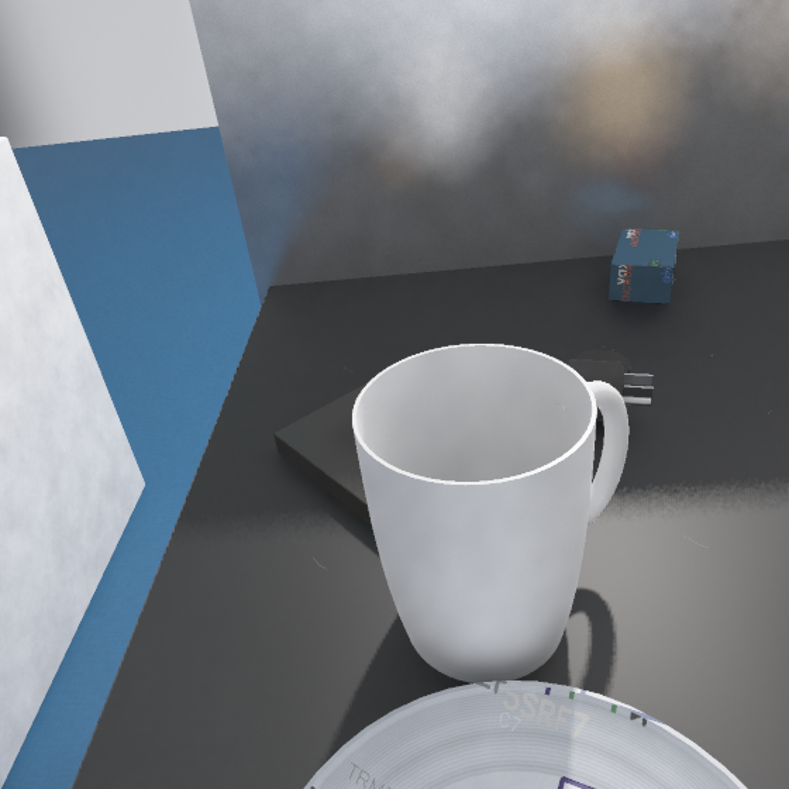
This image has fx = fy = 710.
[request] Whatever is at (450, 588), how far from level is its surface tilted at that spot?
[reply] ~87 degrees
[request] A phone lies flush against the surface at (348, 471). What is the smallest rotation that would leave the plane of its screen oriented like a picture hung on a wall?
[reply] ~90 degrees
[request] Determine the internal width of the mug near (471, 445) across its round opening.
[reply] ~8.2 cm
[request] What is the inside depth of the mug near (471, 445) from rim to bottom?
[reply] ~10.5 cm
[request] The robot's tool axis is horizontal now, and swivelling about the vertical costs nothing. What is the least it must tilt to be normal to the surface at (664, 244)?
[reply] ~90 degrees
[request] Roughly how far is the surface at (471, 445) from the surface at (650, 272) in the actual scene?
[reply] ~27.6 cm
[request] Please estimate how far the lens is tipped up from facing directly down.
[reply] ~56 degrees
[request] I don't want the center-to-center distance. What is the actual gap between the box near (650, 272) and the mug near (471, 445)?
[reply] ~24.6 cm
